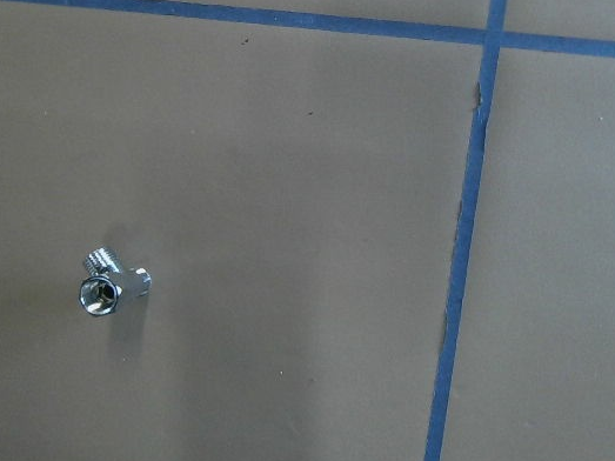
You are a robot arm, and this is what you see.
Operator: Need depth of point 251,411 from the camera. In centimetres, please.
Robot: 37.4 centimetres
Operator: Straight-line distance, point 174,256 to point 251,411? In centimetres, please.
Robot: 11.8 centimetres
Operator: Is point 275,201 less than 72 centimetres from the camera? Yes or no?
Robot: Yes
